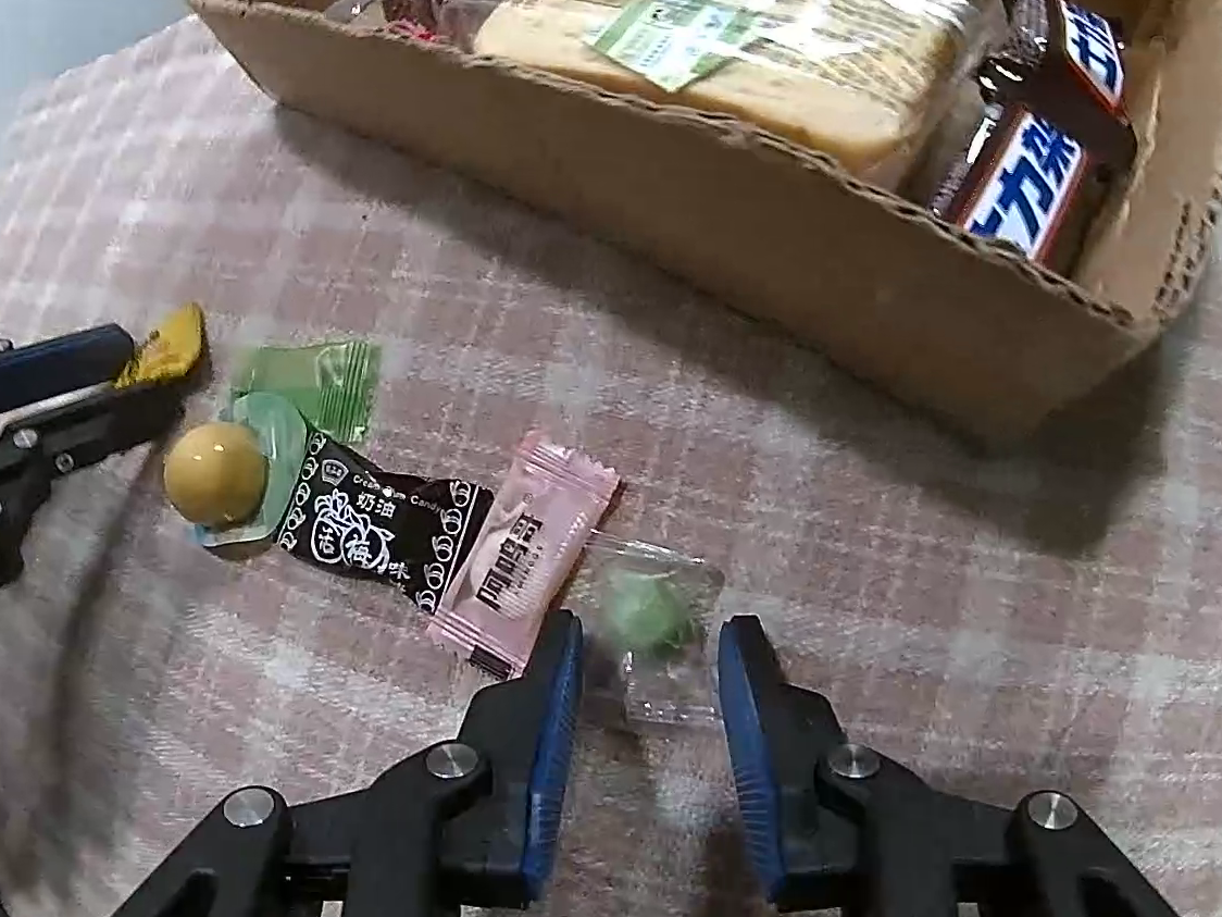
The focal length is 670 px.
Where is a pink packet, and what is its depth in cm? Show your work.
Pixel: (557, 495)
Endpoints: (469, 658), (576, 451)
Apparent span = √((576 − 469)² + (658 − 451)²) = 233 px
Actual span ≈ 4.8 cm
Distance from the camera = focal length × actual span ÷ apparent span = 670 × 4.8 ÷ 233 = 13.8 cm
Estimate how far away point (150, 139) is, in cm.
19.7
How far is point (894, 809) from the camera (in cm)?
6.4
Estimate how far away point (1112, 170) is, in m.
0.11
